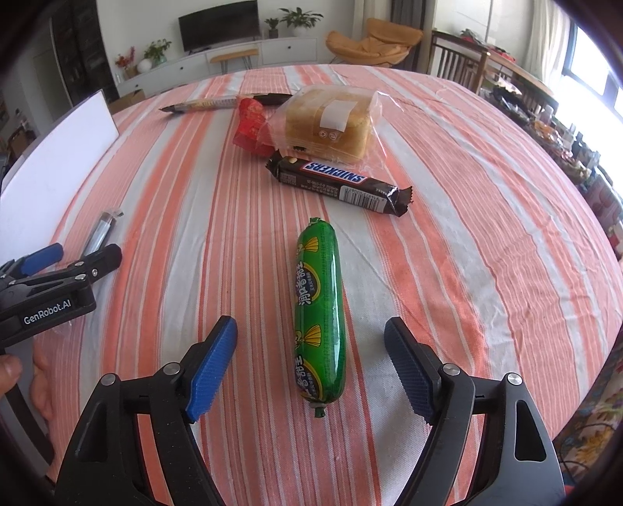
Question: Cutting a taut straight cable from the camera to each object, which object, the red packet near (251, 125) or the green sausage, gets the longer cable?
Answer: The red packet.

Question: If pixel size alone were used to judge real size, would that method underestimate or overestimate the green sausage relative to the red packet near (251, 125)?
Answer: Overestimate.

